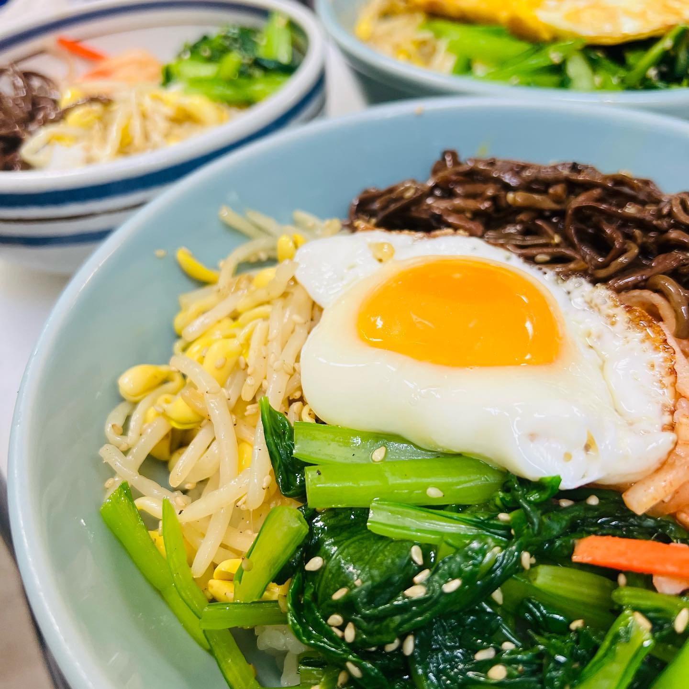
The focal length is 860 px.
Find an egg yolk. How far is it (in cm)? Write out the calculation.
Pixel: (461, 315)
Edges: (360, 308), (558, 323)
Apparent size = sqrt((558 - 360)^2 + (323 - 308)^2) = 199 px
True size ≈ 4.4 cm
Depth = focal length * true size / apparent size = 860 * 4.4 / 199 = 19.0 cm
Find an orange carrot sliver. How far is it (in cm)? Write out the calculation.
Pixel: (81, 50)
Edges: (57, 39), (103, 59)
Apparent size = sqrt((103 - 57)^2 + (59 - 39)^2) = 50 px
True size ≈ 2.0 cm
Depth = focal length * true size / apparent size = 860 * 2.0 / 50 = 34.4 cm
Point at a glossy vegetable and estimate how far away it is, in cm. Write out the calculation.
Pixel: (403, 482)
Edges: (306, 486), (502, 478)
Apparent size = sqrt((502 - 306)^2 + (486 - 478)^2) = 196 px
True size ≈ 4.0 cm
Depth = focal length * true size / apparent size = 860 * 4.0 / 196 = 17.6 cm
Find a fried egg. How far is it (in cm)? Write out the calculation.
Pixel: (485, 358)
Edges: (297, 278), (670, 421)
Apparent size = sqrt((670 - 297)^2 + (421 - 278)^2) = 399 px
True size ≈ 8.7 cm
Depth = focal length * true size / apparent size = 860 * 8.7 / 399 = 18.8 cm
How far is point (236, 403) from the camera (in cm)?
21.0
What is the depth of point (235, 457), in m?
0.20
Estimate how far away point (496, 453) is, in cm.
17.6
